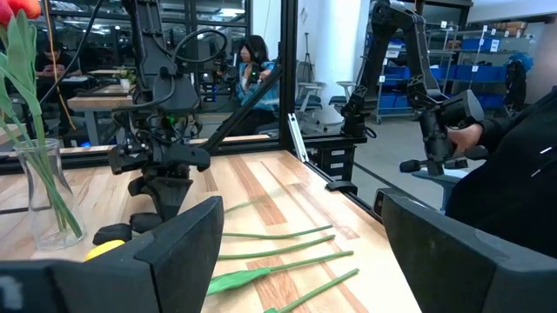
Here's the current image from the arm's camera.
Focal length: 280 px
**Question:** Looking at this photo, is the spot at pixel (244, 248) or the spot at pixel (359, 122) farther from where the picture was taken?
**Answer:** The spot at pixel (359, 122).

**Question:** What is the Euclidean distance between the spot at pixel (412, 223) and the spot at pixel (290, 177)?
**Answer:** 59 cm.

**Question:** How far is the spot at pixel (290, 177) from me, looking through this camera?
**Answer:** 68 cm.

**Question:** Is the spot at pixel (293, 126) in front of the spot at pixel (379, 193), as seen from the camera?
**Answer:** No.

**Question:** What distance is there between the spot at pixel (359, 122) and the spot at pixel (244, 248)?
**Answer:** 66 cm.

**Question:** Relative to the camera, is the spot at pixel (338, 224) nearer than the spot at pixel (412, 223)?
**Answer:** No.

